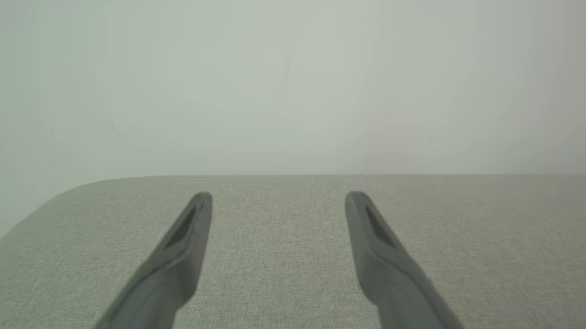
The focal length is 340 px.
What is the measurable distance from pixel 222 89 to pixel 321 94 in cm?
17.7

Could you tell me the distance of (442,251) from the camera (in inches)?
12.22

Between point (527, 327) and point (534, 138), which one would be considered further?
point (534, 138)

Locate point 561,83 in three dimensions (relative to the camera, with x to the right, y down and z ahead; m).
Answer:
(0.483, -0.145, 0.625)

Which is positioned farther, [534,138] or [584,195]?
[534,138]

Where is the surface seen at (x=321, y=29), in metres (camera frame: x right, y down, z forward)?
(0.047, -0.224, 0.580)

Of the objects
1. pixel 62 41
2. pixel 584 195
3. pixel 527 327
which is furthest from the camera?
pixel 62 41

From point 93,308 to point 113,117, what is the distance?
17.74 inches

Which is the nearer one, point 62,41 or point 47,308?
point 47,308

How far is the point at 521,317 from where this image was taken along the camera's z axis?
243 mm

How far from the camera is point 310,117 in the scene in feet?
2.06

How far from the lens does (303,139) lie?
2.105ft

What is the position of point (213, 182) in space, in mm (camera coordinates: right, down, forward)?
(-109, 26, 459)

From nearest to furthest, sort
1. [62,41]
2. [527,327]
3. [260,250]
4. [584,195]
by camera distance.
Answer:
1. [527,327]
2. [260,250]
3. [584,195]
4. [62,41]

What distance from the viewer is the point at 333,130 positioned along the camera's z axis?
2.095 feet

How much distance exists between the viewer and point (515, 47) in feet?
1.97

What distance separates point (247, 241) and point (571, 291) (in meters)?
0.28

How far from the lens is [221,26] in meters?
0.57

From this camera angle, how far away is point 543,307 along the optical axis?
0.826 ft

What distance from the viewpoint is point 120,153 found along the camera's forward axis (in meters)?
0.64

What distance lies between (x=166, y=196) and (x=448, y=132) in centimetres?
51.7

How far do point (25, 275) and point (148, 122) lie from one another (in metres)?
0.38

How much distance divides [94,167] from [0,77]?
0.22 m
